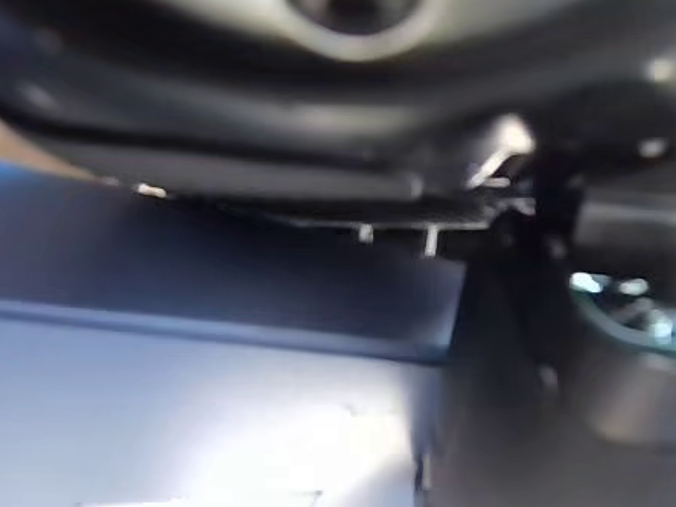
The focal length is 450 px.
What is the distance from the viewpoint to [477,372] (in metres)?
0.060

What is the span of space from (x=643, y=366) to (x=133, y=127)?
0.200 feet

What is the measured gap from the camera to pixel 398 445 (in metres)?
0.087

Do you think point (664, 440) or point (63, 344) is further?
point (63, 344)

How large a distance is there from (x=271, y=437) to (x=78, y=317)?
1.53 inches

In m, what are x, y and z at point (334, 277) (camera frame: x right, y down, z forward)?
(-0.001, 0.005, 0.088)

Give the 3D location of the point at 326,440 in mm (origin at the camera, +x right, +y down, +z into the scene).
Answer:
(-2, 37, 86)

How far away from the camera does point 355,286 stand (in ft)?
0.285

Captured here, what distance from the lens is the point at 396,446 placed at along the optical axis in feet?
0.286

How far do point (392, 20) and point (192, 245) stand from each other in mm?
54

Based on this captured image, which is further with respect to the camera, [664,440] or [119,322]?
[119,322]

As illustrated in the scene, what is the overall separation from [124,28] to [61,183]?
0.053 m

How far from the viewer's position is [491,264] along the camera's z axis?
61 mm

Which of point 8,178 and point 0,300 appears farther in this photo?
point 8,178

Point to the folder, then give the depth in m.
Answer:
[149,452], 0.086 m

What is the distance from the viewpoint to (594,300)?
0.160 feet

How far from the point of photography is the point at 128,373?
0.251 feet

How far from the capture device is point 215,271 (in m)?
0.083
